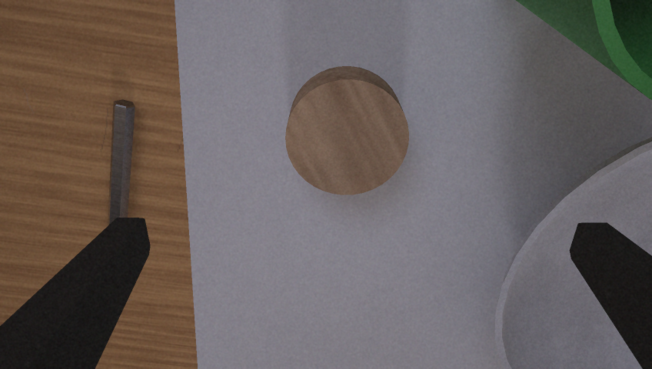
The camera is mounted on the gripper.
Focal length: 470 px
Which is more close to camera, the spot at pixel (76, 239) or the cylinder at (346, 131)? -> That would be the cylinder at (346, 131).
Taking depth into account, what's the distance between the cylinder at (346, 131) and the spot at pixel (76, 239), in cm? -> Looks like 14.9cm.
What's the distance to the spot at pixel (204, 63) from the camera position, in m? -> The spot at pixel (204, 63) sits about 0.191m away.
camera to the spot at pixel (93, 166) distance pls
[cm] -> Roughly 21.5cm.
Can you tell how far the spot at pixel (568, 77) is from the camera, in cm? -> 19.2cm from the camera.
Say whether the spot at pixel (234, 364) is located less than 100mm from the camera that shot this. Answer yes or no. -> No.
